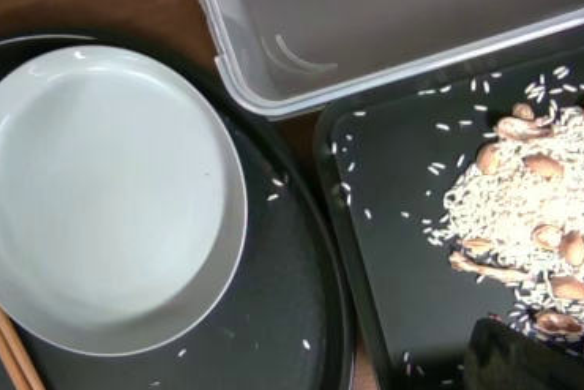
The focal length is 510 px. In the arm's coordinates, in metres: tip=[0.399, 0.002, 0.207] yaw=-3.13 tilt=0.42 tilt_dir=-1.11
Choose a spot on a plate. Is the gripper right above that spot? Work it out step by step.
Plate: pixel (100, 182)
Going straight down, the gripper lands at: (289, 197)
Gap right in the picture ≈ -0.118 m
Gap up in the picture ≈ 0.005 m
Picture right, in the arm's axes = (cos(yaw), sin(yaw)) = (cos(-3.13), sin(-3.13)) = (-1.000, -0.012)
Picture up, in the arm's axes = (-sin(yaw), cos(yaw)) = (0.012, -1.000)
Move = gap right * picture right + gap up * picture up = -0.118 * (-1.000, -0.012) + 0.005 * (0.012, -1.000) = (0.118, -0.004) m
Goal = tip + move = (0.399, 0.002) + (0.118, -0.004) = (0.517, -0.002) m
Length of the move = sqrt(0.118^2 + (-0.004)^2) = 0.118 m
Lined up (within 0.02 m)? 0.118 >= 0.02, so no
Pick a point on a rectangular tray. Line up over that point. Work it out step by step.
Rectangular tray: pixel (422, 303)
Going straight down, the gripper lands at: (289, 197)
Gap right in the picture ≈ 0.075 m
Gap up in the picture ≈ -0.059 m
Picture right, in the arm's axes = (cos(yaw), sin(yaw)) = (cos(-3.13), sin(-3.13)) = (-1.000, -0.012)
Picture up, in the arm's axes = (-sin(yaw), cos(yaw)) = (0.012, -1.000)
Move = gap right * picture right + gap up * picture up = 0.075 * (-1.000, -0.012) + (-0.059) * (0.012, -1.000) = (-0.076, 0.058) m
Goal = tip + move = (0.399, 0.002) + (-0.076, 0.058) = (0.323, 0.060) m
Length of the move = sqrt((-0.076)^2 + 0.058^2) = 0.096 m
Lined up before moving (within 0.02 m)? 0.096 >= 0.02, so no
